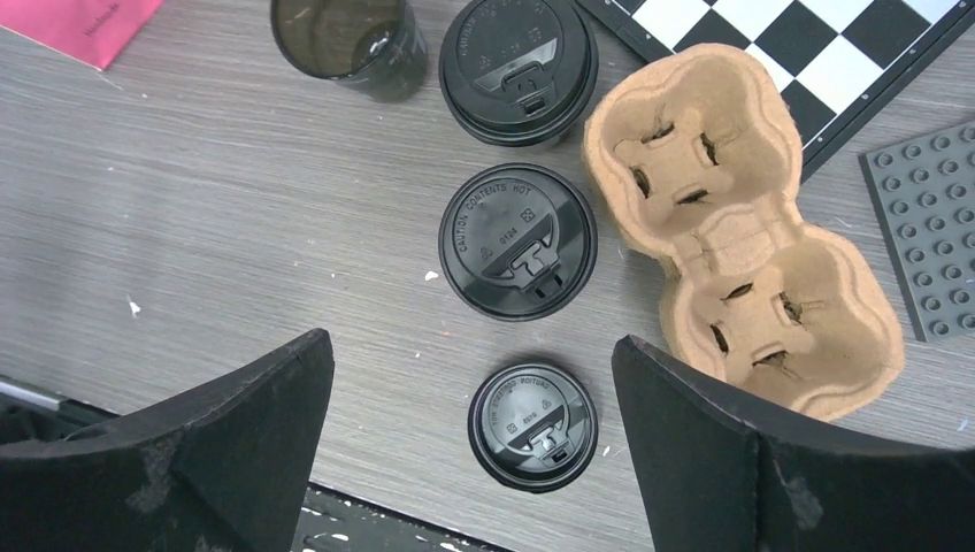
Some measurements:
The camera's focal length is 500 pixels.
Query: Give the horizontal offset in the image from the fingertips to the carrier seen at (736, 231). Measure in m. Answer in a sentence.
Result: Measured sideways from the fingers, the position of the carrier seen at (736, 231) is 0.141m to the right.
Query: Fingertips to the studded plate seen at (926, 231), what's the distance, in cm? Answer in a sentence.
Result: The separation between the fingertips and the studded plate seen at (926, 231) measures 33.5cm.
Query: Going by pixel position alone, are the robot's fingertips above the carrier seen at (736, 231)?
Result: No.
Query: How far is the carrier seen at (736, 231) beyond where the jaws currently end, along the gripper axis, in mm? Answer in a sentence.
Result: Moving straight along its axis, the tool tip reaches the level of the carrier seen at (736, 231) after 110mm.
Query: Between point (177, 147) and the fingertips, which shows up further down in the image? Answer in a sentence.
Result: In the image, the fingertips appear further down.
